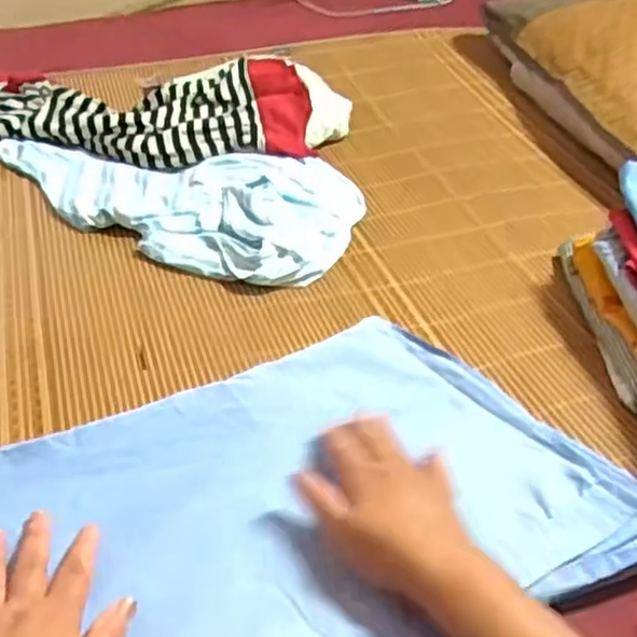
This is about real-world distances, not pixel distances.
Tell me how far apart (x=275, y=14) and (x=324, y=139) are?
461mm

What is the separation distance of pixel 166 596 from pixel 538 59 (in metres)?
0.903

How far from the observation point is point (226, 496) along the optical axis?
1.769 ft

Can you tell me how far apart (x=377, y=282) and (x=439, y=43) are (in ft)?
2.023

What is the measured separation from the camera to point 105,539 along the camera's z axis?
51.0 centimetres

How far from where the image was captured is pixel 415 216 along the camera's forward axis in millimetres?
884

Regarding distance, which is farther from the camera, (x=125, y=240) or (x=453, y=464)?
(x=125, y=240)

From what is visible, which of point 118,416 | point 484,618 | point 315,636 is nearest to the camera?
point 484,618

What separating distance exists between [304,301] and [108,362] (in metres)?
0.204

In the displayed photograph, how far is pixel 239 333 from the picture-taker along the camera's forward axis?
0.696 meters

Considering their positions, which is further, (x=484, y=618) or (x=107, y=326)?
(x=107, y=326)

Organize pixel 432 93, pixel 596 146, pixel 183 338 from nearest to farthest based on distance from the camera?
pixel 183 338 → pixel 596 146 → pixel 432 93

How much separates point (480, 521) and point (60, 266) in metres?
0.476

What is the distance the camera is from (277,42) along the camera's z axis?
126.6 centimetres

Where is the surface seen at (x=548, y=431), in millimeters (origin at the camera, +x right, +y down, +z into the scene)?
(188, 93, 617)

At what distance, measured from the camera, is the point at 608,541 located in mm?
523

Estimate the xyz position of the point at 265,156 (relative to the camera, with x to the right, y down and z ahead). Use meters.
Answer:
(-0.064, -0.195, 0.898)

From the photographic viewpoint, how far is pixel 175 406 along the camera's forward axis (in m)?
0.591

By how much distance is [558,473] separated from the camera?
1.902 feet

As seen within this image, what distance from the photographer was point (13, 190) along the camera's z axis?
0.860 metres

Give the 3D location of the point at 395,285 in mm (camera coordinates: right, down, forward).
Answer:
(80, -35, 781)

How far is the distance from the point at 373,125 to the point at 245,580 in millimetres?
705
